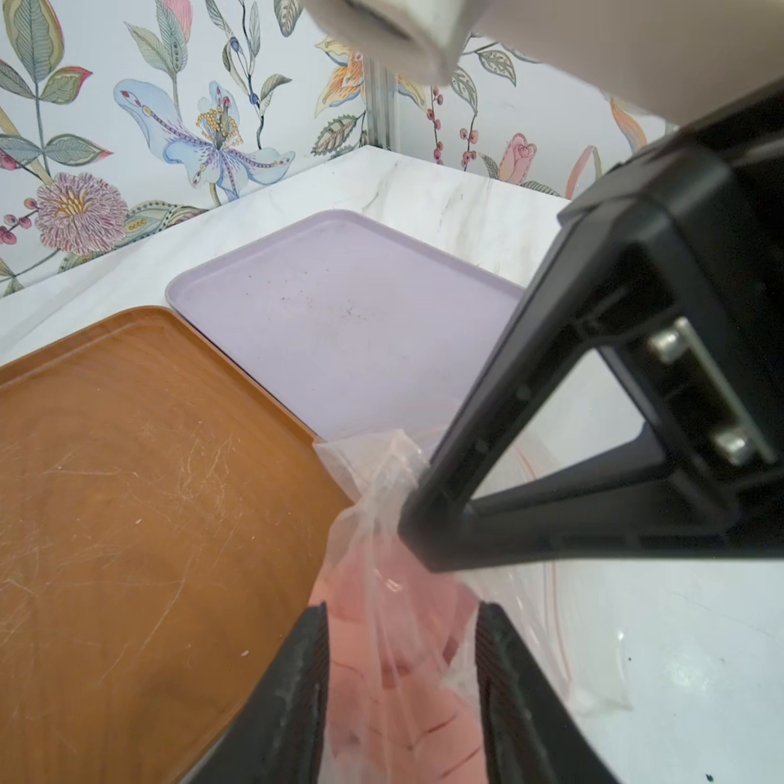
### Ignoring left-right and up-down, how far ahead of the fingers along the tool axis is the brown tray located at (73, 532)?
12.1 centimetres.

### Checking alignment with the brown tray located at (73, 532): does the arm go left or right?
Looks like left.

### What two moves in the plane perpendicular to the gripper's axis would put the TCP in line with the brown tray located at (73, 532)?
It's 18.4 centimetres left and 9.2 centimetres down.

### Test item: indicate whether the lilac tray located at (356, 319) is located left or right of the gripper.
Left, as far as I can tell.

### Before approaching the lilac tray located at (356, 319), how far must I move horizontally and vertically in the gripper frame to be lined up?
It's 4.1 centimetres left and 3.7 centimetres down.

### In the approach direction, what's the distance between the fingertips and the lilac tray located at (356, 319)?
Something like 29.4 centimetres.

